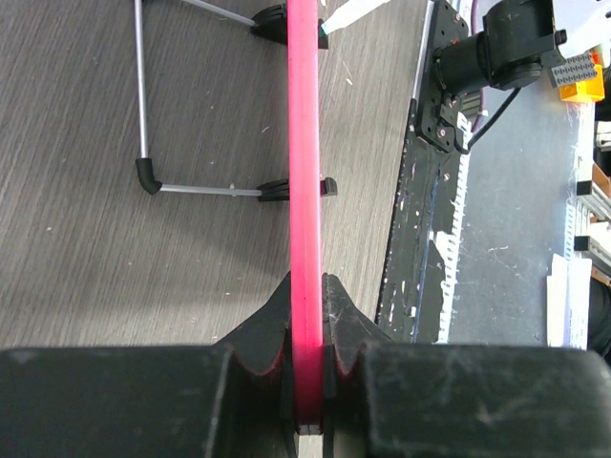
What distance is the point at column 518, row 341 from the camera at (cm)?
About 61 centimetres.
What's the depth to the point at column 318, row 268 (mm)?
About 85 millimetres.
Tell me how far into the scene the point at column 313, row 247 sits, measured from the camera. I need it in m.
About 0.09 metres.
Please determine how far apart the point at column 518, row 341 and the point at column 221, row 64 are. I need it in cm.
About 57 centimetres.
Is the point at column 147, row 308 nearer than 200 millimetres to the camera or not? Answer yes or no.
No.
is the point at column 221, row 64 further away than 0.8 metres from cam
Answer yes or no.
No.
